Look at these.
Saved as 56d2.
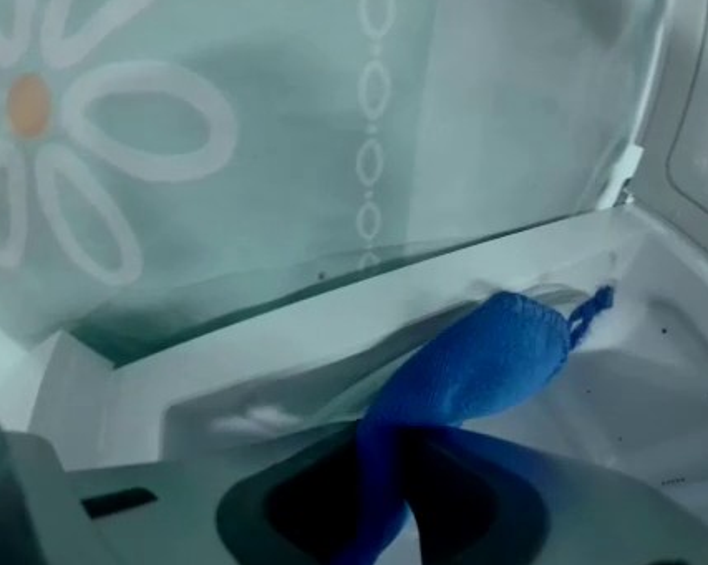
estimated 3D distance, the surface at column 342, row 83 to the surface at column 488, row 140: 0.065 meters.
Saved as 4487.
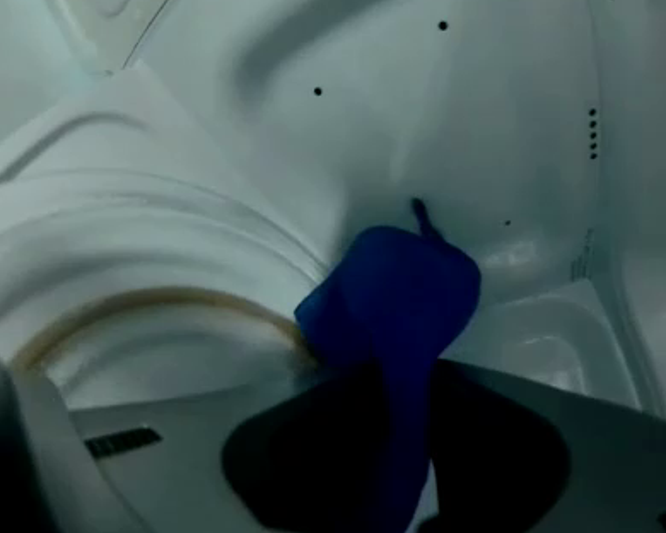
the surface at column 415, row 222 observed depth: 0.160 meters.
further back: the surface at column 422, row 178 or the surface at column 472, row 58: The surface at column 422, row 178.
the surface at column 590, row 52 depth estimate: 0.051 meters.
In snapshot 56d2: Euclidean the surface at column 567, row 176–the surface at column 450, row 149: 0.089 meters.
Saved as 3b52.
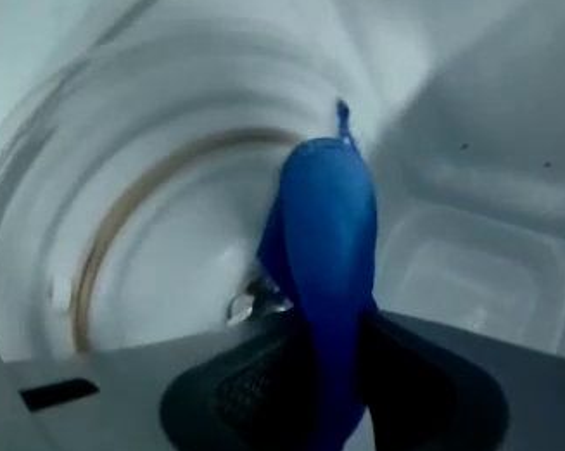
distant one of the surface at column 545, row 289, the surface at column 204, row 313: The surface at column 545, row 289.
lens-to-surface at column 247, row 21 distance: 0.083 meters.
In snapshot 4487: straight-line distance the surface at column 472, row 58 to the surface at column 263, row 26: 0.086 meters.
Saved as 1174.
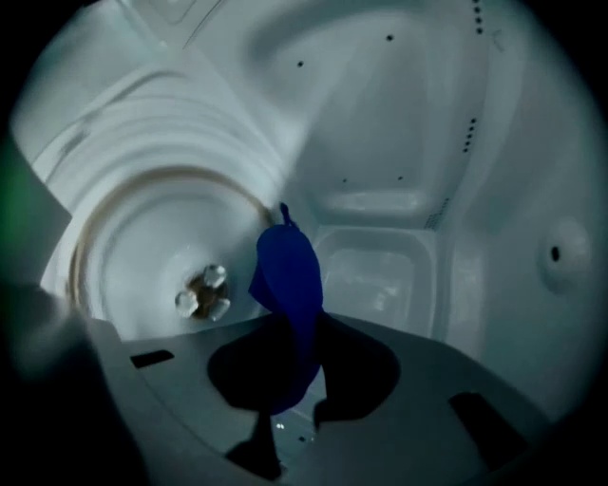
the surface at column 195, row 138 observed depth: 0.067 meters.
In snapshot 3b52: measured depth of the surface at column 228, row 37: 0.082 meters.
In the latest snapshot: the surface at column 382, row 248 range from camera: 0.195 meters.
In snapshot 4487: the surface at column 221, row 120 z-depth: 0.114 meters.
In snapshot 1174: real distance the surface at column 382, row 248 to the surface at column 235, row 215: 0.191 meters.
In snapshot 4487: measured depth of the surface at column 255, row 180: 0.137 meters.
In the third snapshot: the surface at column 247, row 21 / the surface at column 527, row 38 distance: 0.125 meters.
